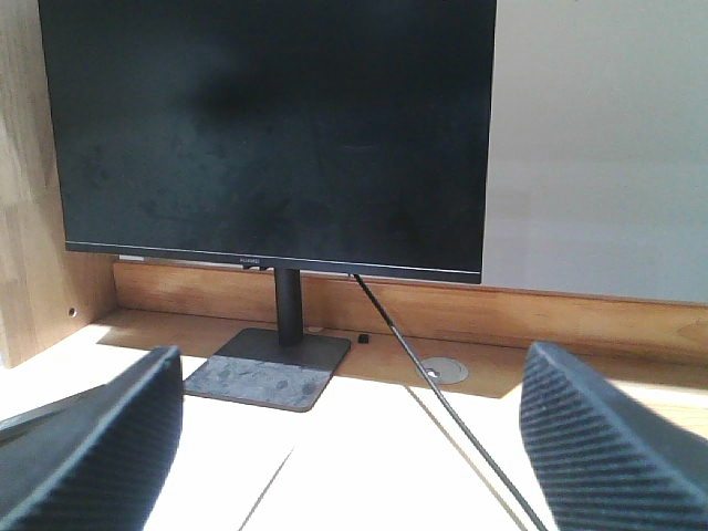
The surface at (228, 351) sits 29.9 inches from the camera.
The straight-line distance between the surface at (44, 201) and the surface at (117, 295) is 8.7 inches.
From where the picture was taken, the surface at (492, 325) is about 30.2 inches away.
